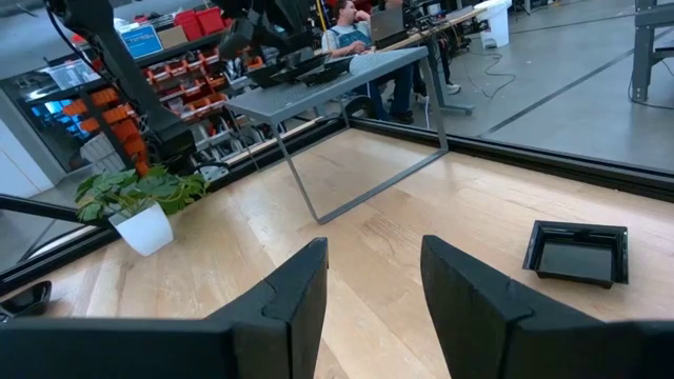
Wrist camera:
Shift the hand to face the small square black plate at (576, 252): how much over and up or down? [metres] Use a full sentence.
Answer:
Lining up the fingers on the small square black plate at (576, 252) means moving them 0.177 m right and 0.083 m down.
